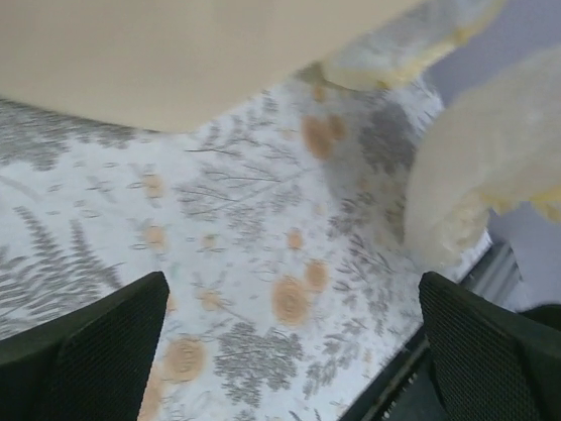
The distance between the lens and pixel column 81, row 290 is 24.5 centimetres.
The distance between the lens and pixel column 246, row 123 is 37.4 centimetres.
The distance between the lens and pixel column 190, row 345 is 28.1 centimetres.
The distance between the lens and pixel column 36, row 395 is 7.6 centimetres.
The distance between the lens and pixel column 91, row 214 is 26.0 centimetres.
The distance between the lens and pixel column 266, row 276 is 34.4 centimetres.
